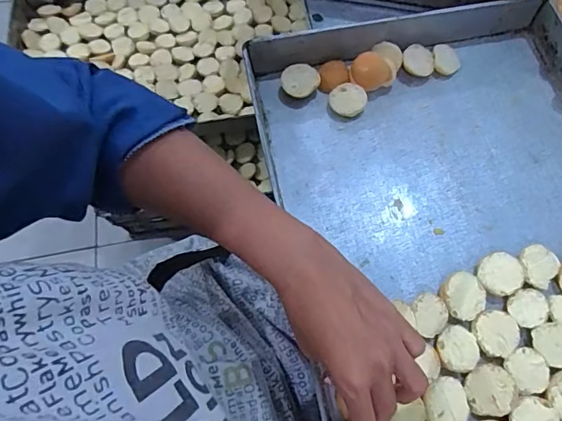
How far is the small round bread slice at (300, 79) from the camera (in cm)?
51.8
